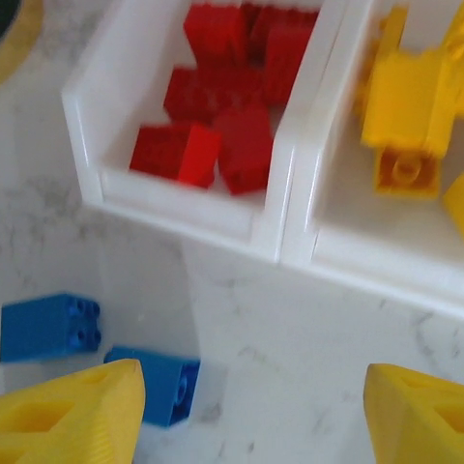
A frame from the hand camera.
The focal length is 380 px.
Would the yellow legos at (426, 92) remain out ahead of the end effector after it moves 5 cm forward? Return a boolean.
true
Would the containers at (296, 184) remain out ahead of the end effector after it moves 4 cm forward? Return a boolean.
true
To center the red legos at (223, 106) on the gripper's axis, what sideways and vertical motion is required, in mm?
In the gripper frame, pointing the fingers straight at the red legos at (223, 106) calls for a shift of 20 mm left and 46 mm up.
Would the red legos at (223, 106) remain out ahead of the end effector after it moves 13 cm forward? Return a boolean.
true
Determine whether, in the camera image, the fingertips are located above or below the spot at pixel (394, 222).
The fingertips appear below the spot at pixel (394, 222) in the camera image.
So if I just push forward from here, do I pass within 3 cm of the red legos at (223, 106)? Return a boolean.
false
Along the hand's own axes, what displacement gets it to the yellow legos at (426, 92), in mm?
You'd move 76 mm right, 59 mm up and 110 mm forward.
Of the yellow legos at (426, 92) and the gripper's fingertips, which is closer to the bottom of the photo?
The gripper's fingertips are nearer the bottom of the photo than the yellow legos at (426, 92).
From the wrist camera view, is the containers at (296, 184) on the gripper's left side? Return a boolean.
false
